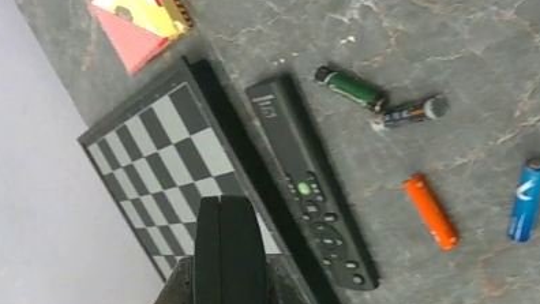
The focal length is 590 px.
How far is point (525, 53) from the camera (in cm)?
23.2
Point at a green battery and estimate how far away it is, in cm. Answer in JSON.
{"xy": [334, 79], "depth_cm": 31.3}
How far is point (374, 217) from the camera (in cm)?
36.2
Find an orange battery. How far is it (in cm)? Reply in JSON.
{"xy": [442, 229], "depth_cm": 31.1}
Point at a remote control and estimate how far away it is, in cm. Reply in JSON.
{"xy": [322, 211], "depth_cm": 37.9}
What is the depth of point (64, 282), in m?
0.75
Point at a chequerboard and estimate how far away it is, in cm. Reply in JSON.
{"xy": [157, 147], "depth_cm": 51.0}
